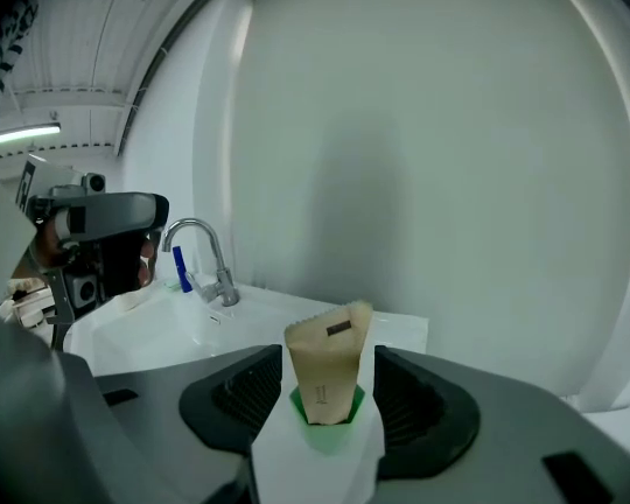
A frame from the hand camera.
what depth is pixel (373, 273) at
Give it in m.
0.505 metres
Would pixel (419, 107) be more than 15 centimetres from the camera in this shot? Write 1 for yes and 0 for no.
1
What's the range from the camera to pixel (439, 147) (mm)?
353 millimetres
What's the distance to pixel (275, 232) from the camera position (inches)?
25.1 inches
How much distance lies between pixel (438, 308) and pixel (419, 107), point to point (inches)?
22.1 inches
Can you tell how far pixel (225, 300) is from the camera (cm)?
48.2 centimetres
